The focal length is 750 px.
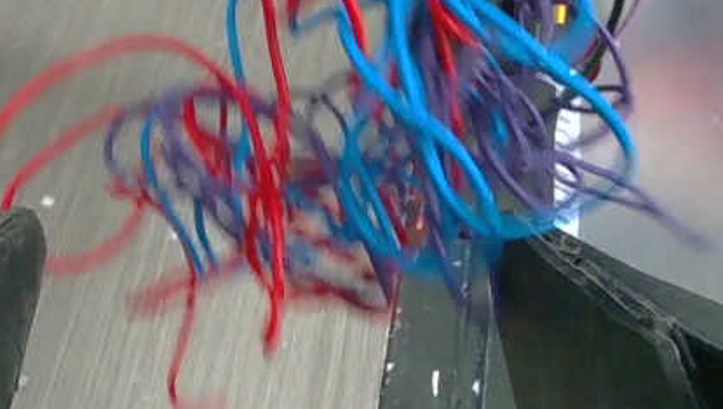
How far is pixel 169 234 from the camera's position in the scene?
1.212 feet

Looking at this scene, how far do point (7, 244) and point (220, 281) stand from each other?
25.5 centimetres

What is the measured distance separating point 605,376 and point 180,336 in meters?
0.282

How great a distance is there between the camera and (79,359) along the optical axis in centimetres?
33.0

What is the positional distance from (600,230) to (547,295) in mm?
422

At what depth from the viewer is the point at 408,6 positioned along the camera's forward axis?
0.124 m

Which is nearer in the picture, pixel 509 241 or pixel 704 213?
pixel 509 241

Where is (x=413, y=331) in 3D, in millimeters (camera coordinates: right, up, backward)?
(27, -69, -426)

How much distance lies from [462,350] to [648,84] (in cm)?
29.6

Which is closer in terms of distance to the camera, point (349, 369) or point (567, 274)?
point (567, 274)

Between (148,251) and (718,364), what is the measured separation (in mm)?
313

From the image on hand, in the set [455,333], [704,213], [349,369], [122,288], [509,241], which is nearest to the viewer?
[509,241]

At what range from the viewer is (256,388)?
37.0cm

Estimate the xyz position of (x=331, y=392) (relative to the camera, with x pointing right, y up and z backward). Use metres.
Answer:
(-0.016, -0.094, -0.390)

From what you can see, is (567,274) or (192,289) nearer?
(567,274)

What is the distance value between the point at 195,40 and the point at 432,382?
0.747ft

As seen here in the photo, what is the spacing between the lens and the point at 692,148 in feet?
1.992

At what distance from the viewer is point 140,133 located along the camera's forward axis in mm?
375

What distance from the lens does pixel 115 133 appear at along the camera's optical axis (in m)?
0.369

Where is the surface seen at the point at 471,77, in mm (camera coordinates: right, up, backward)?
(18, 22, -129)

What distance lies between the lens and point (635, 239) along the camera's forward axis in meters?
0.539

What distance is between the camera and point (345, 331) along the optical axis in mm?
404

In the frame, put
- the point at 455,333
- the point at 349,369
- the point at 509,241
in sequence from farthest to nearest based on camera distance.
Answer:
the point at 455,333 > the point at 349,369 > the point at 509,241
